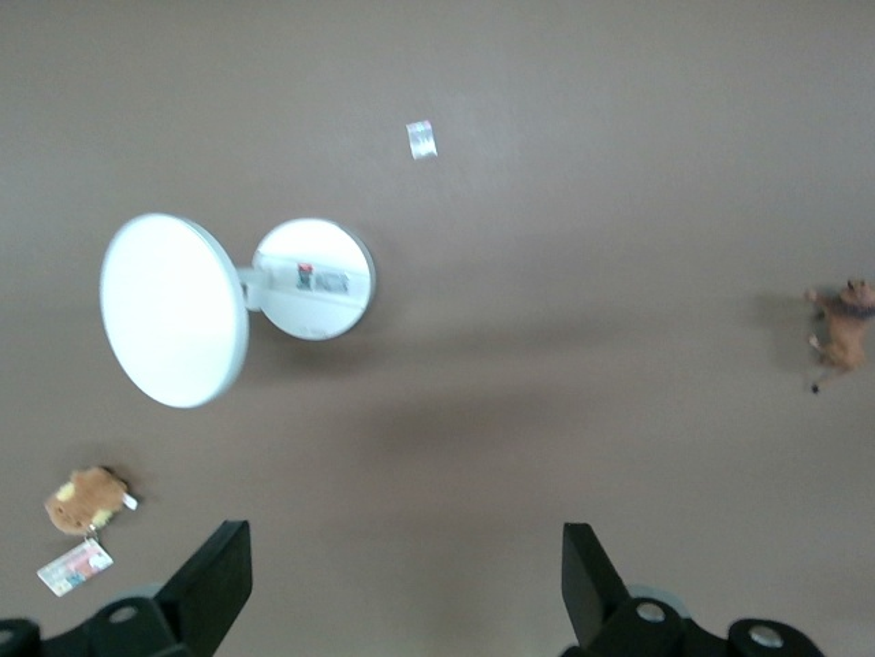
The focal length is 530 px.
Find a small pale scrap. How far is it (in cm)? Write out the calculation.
Pixel: (420, 136)
Opposite edges: (418, 122), (425, 157)
Span in the image = √((425 − 418)² + (157 − 122)²) = 36 px
Physical span ≈ 3.5 cm
Depth = focal length × physical span ÷ span in the image = 530 × 3.5 ÷ 36 = 51.5 cm
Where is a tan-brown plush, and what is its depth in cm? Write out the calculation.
Pixel: (84, 505)
Opposite edges: (60, 529), (112, 474)
Span in the image = √((112 − 60)² + (529 − 474)²) = 76 px
Physical span ≈ 8.2 cm
Depth = focal length × physical span ÷ span in the image = 530 × 8.2 ÷ 76 = 57.2 cm
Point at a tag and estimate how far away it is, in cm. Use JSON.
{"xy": [86, 560], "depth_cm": 64.1}
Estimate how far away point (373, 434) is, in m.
0.600
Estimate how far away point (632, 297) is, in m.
0.560
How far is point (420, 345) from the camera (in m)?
0.577
